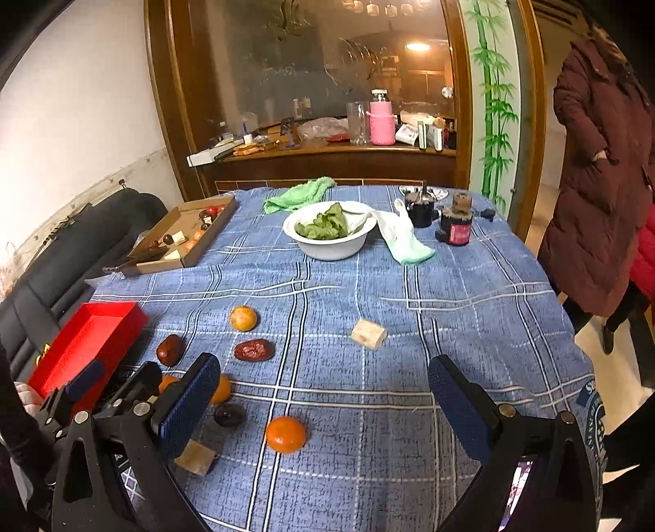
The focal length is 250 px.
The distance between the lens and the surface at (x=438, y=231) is 40.3 centimetres.
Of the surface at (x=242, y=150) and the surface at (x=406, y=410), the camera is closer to the surface at (x=406, y=410).
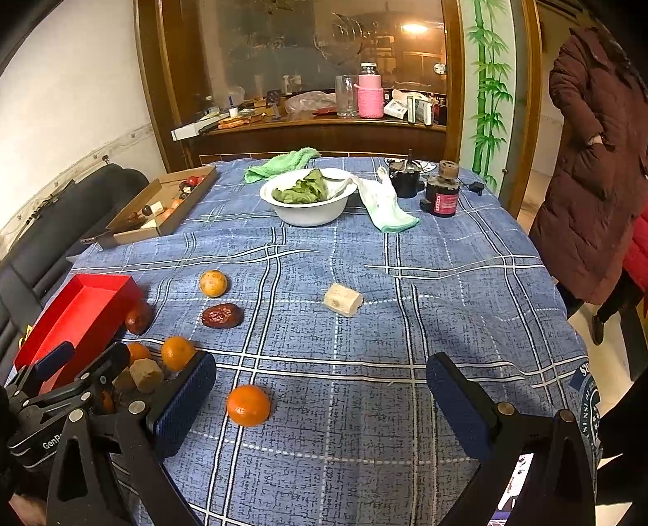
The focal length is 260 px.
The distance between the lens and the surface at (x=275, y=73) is 85.4 centimetres.
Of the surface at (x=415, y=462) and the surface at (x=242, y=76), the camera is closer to the surface at (x=415, y=462).
